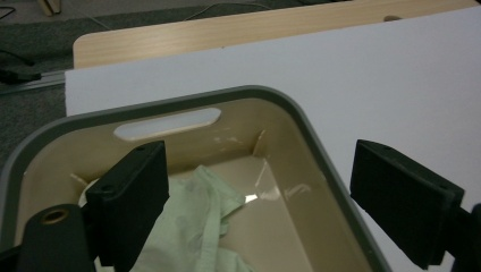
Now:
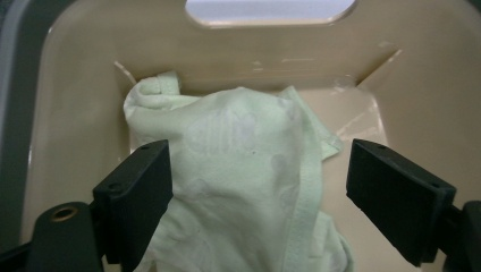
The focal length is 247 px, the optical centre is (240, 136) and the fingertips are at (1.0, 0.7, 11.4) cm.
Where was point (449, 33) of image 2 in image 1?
[279, 120]
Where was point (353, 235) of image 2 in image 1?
[262, 265]
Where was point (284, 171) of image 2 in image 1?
[186, 226]
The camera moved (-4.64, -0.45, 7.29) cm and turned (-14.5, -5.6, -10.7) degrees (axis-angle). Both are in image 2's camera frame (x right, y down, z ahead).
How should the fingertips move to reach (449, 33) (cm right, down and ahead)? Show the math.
In image 1: (279, 120)
Lens distortion: small
With the camera's turn undone = (279, 120) rotated by (14.5, 5.6, 10.7) degrees = (315, 65)
Shift in x = 315 - 449 = -134 px
Pixels from centre = 315 - 240 = 75 px
Depth = (focal length * move right - pixels from centre * move ahead) / shift = (247 * (-4.64) - 75 * 7.29) / (-134) = (-1146.08 - 546.75) / (-134) = -1692.83 / (-134) = 12.6 cm
Right of the camera ~ 10.8 cm
Down from the camera ~ -5.3 cm
Offset = (right, down, depth) - fingertips = (10.8, -5.3, 12.6) - (1.0, 0.7, 11.4) = (9.8, -6.0, 1.2) cm
Between the fingers? no
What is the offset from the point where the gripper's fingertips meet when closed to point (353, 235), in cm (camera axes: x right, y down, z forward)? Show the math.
In image 1: (262, 265)
Lens distortion: small
With the camera's turn undone = (262, 265) rotated by (14.5, 5.6, 10.7) degrees = (267, 198)
Shift in x = 267 - 353 = -86 px
Pixels from centre = 267 - 240 = 27 px
Depth = (focal length * move right - pixels from centre * move ahead) / shift = (247 * (-4.64) - 27 * 7.29) / (-86) = (-1146.08 - 196.83) / (-86) = -1342.91 / (-86) = 15.6 cm
Right of the camera = (x - centre x) * depth / focal length = (353 - 240) * 15.6 / 247 = 7.1 cm
Down from the camera = (y - centre y) * depth / focal length = (235 - 136) * 15.6 / 247 = 6.3 cm
Offset = (right, down, depth) - fingertips = (7.1, 6.3, 15.6) - (1.0, 0.7, 11.4) = (6.1, 5.6, 4.2) cm
Between the fingers? no
